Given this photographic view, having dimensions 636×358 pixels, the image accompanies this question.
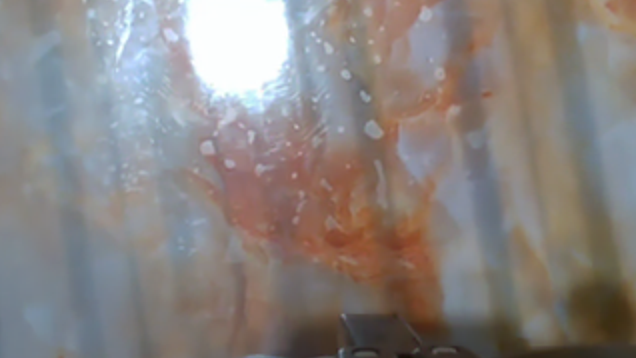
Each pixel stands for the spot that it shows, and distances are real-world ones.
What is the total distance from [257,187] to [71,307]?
9.9 centimetres

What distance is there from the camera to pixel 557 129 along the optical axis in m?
0.410

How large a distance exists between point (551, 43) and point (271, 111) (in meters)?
0.126

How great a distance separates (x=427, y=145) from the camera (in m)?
0.406

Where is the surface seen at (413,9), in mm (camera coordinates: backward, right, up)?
(-404, 42, 76)

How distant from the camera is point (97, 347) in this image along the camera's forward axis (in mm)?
399

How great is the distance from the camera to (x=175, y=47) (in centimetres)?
39.8

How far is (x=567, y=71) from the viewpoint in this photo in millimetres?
409

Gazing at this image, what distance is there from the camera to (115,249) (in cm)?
39.8

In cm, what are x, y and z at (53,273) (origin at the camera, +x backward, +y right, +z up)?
(-39.7, -11.8, -4.2)

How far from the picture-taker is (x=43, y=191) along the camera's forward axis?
1.298 feet

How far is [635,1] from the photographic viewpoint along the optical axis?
1.346 feet

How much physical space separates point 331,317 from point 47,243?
0.428ft

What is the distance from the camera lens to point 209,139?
15.75 inches

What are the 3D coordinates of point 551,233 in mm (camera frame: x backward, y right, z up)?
(-411, 101, -23)

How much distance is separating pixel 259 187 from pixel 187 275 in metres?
0.051

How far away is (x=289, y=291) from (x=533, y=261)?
0.107 meters

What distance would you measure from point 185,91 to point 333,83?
6.6 centimetres
